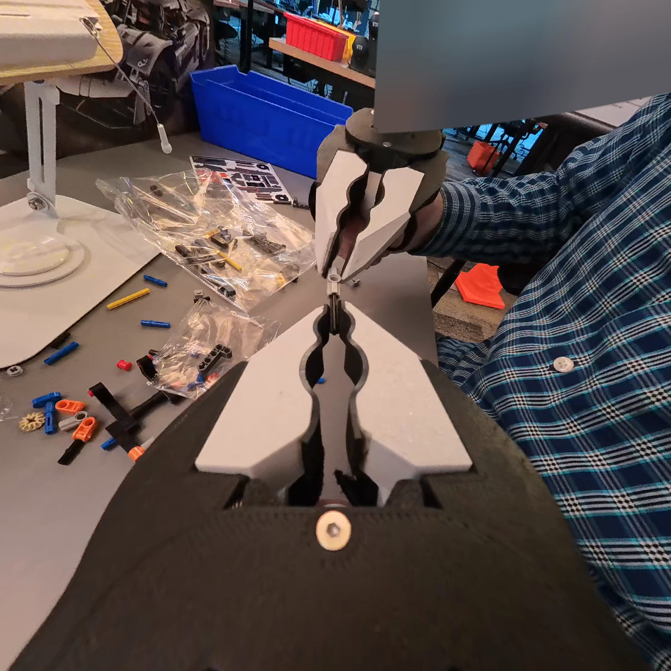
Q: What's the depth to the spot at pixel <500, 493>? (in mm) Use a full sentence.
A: Seen from the camera, the spot at pixel <500, 493> lies at a depth of 58 mm.
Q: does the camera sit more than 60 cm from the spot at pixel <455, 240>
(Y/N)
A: N
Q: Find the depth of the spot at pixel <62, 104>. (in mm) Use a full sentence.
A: In this image, the depth of the spot at pixel <62, 104> is roughly 379 mm.
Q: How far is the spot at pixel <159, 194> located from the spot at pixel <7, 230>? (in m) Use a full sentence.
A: The spot at pixel <159, 194> and the spot at pixel <7, 230> sit about 0.160 m from each other.
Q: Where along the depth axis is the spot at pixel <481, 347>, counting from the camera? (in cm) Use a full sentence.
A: The distance between the lens and the spot at pixel <481, 347> is 32.7 cm.
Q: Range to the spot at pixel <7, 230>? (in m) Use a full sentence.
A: Relative to the camera, the spot at pixel <7, 230> sits at a depth of 0.283 m.
